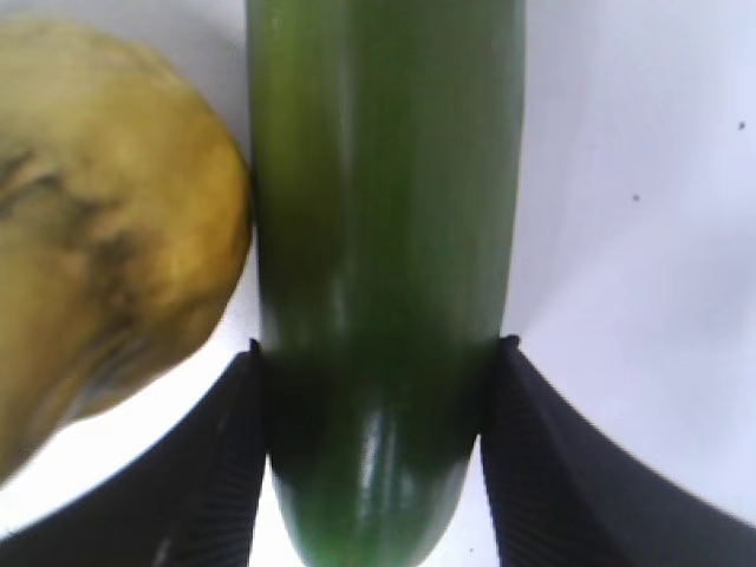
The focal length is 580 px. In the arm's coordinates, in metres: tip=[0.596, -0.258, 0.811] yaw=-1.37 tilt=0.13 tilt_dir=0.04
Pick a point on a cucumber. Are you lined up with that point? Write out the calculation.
Cucumber: pixel (383, 212)
Going straight down, the gripper lands at: (375, 383)
Gap right in the picture ≈ 0.001 m
Gap up in the picture ≈ 0.041 m
Picture right, in the arm's axes = (cos(yaw), sin(yaw)) = (cos(-1.37), sin(-1.37)) = (0.199, -0.980)
Picture up, in the arm's axes = (-sin(yaw), cos(yaw)) = (0.980, 0.199)
Move = gap right · picture right + gap up · picture up = 0.001 · (0.199, -0.980) + 0.041 · (0.980, 0.199) = (0.040, 0.007) m
Goal = tip + move = (0.596, -0.258) + (0.040, 0.007) = (0.636, -0.251) m
Length of the move = √(0.040² + 0.007²) = 0.041 m
Lined up (within 0.02 m)? 0.041 ≥ 0.02, so no
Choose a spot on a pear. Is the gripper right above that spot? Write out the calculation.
Pear: pixel (106, 236)
Going straight down, the gripper lands at: (375, 383)
Gap right in the picture ≈ -0.034 m
Gap up in the picture ≈ 0.042 m
Picture right, in the arm's axes = (cos(yaw), sin(yaw)) = (cos(-1.37), sin(-1.37)) = (0.199, -0.980)
Picture up, in the arm's axes = (-sin(yaw), cos(yaw)) = (0.980, 0.199)
Move = gap right · picture right + gap up · picture up = -0.034 · (0.199, -0.980) + 0.042 · (0.980, 0.199) = (0.034, 0.042) m
Goal = tip + move = (0.596, -0.258) + (0.034, 0.042) = (0.630, -0.216) m
Length of the move = √(0.034² + 0.042²) = 0.054 m
Lined up (within 0.02 m)? 0.054 ≥ 0.02, so no
